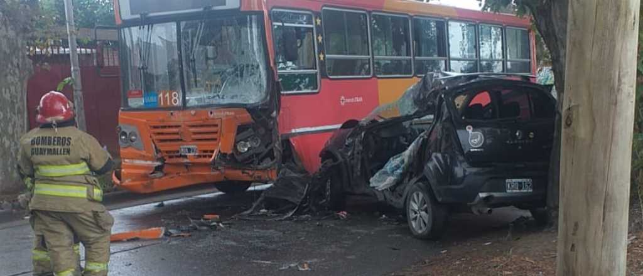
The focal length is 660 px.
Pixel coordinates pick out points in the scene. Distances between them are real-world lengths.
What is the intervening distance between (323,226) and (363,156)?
107 cm

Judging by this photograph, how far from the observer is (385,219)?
848 cm

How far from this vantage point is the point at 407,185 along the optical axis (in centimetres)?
730

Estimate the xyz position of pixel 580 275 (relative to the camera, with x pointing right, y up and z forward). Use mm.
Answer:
(1273, -678, 3236)

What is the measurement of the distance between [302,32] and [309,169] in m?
1.99

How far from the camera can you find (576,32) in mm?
3148

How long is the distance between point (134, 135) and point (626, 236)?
7638 millimetres

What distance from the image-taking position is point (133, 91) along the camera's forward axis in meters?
9.79

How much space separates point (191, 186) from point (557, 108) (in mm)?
7608

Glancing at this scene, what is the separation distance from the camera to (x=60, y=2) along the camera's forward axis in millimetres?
22938

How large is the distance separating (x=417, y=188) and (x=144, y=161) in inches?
169

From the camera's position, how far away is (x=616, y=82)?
3.08 meters

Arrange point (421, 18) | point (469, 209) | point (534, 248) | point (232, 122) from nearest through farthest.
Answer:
point (534, 248) < point (469, 209) < point (232, 122) < point (421, 18)

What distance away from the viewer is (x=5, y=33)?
1058 centimetres

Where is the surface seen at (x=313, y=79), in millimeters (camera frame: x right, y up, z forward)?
(-116, 855, 9695)

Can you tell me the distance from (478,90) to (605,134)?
402 centimetres

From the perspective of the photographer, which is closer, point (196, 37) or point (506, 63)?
point (196, 37)

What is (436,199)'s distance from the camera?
6789 millimetres

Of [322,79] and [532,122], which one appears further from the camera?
[322,79]

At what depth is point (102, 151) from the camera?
502cm

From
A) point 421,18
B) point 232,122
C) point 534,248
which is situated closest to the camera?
point 534,248

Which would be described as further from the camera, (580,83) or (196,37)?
(196,37)

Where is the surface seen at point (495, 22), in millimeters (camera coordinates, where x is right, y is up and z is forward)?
(3693, 2455, 13953)
